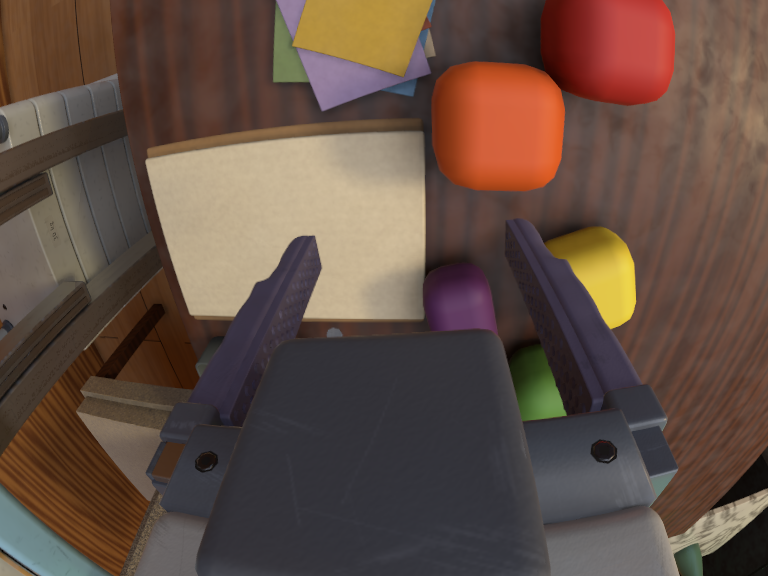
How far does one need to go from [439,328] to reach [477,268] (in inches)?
2.44

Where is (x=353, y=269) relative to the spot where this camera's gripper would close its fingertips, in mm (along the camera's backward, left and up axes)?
(-190, 39, -2)

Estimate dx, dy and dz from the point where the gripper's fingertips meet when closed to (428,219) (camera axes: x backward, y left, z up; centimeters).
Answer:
(-17.0, -2.7, 4.1)

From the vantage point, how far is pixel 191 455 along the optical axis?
6.1 cm

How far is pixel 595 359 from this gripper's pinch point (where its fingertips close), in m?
0.10

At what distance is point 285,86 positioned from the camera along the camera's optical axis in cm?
28.2

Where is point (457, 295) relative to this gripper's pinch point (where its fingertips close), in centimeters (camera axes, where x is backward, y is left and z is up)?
(-14.5, -4.8, -2.5)

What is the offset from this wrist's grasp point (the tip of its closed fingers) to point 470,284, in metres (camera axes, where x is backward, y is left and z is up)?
(-0.146, -0.058, -0.016)

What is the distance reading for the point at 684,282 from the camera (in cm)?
34.9

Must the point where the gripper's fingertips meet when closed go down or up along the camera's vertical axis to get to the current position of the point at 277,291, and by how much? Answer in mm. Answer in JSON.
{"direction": "down", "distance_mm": 20}

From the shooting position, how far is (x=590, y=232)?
302mm

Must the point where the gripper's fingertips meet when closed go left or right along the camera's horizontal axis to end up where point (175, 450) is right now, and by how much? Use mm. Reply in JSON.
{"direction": "left", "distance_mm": 57}

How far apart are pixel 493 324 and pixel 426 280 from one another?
0.230 feet

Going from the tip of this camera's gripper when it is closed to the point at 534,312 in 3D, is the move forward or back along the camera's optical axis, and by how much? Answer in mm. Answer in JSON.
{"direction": "back", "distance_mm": 47}

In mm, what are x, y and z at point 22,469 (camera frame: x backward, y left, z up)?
(-973, 1443, -725)

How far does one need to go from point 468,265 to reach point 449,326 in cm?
5.6

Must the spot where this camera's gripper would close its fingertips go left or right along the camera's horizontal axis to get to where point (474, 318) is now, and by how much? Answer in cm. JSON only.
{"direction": "right", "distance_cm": 6.3}

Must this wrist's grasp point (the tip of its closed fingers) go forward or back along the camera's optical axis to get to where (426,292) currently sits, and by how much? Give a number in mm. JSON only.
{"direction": "forward", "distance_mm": 162}

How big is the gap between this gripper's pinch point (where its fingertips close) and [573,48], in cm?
16.5

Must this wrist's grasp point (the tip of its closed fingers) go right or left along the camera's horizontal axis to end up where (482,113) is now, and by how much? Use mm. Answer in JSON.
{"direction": "right", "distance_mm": 47}
